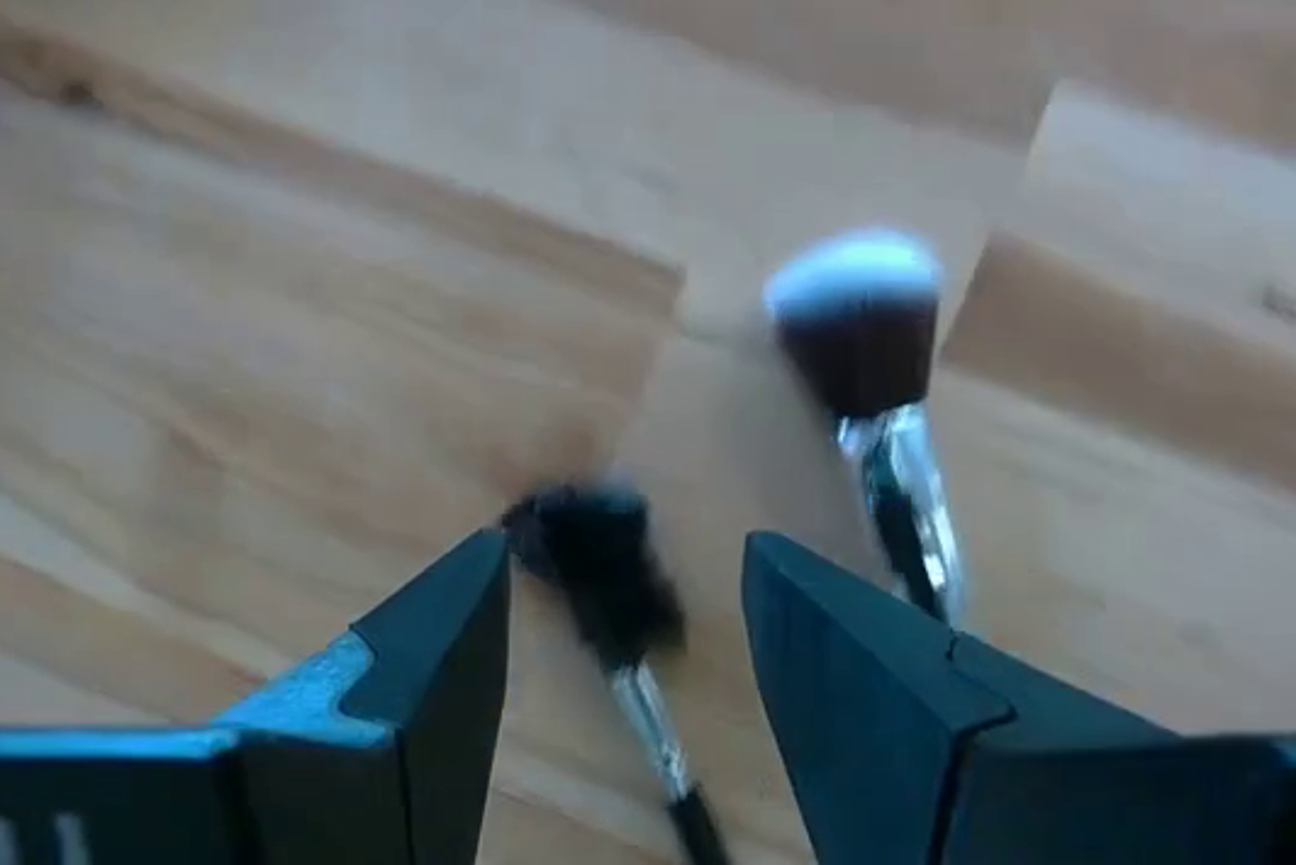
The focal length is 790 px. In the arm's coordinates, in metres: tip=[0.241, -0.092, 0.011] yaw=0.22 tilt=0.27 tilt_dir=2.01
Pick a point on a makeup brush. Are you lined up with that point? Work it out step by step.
Makeup brush: at (573, 525)
Going straight down, the gripper lands at: (636, 551)
Gap right in the picture ≈ -0.010 m
Gap up in the picture ≈ 0.004 m
Picture right, in the arm's axes = (cos(yaw), sin(yaw)) = (cos(0.22), sin(0.22)) = (0.976, 0.218)
Picture up, in the arm's axes = (-sin(yaw), cos(yaw)) = (-0.218, 0.976)
Move = gap right · picture right + gap up · picture up = -0.010 · (0.976, 0.218) + 0.004 · (-0.218, 0.976) = (-0.011, 0.002) m
New position = tip + move = (0.241, -0.092) + (-0.011, 0.002) = (0.230, -0.090) m
Distance to move = √((-0.011)² + 0.002²) = 0.011 m
Lined up (within 0.02 m)? 0.011 < 0.02, so yes
